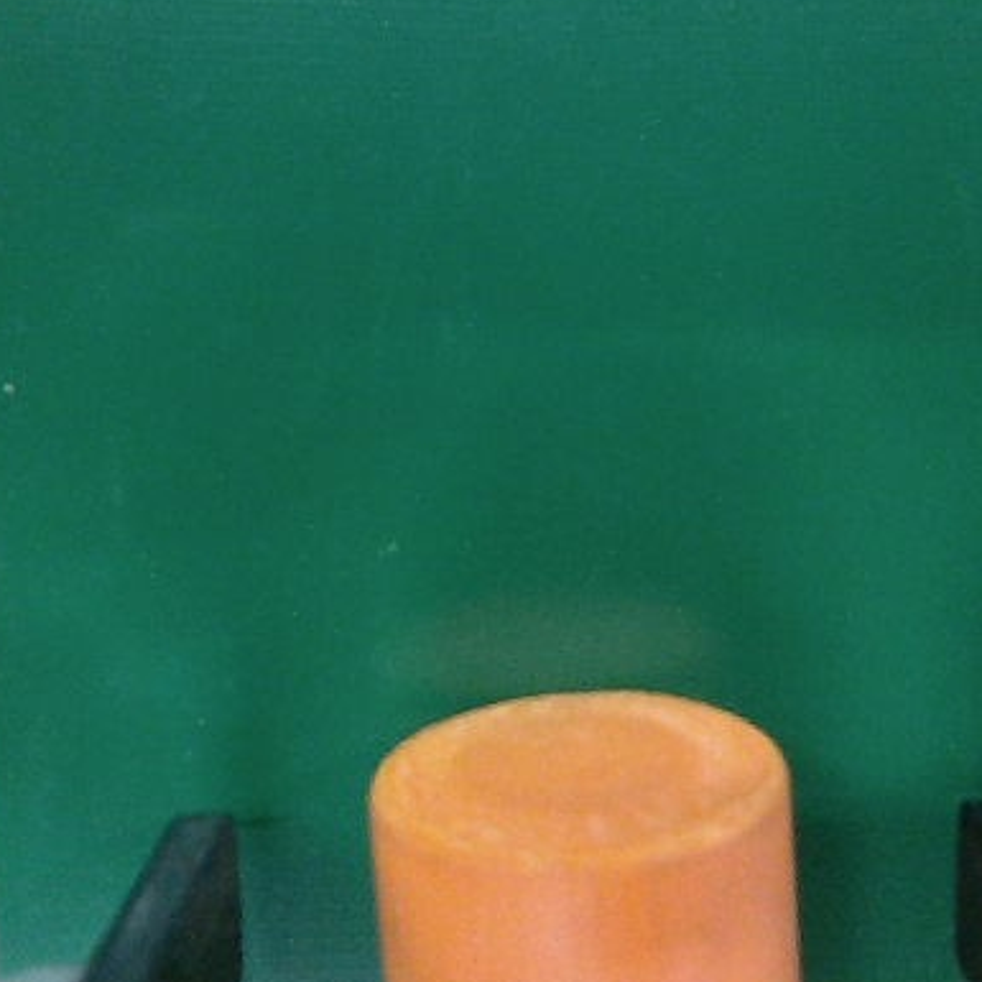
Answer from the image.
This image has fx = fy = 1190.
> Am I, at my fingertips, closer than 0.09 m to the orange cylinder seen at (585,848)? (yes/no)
Yes
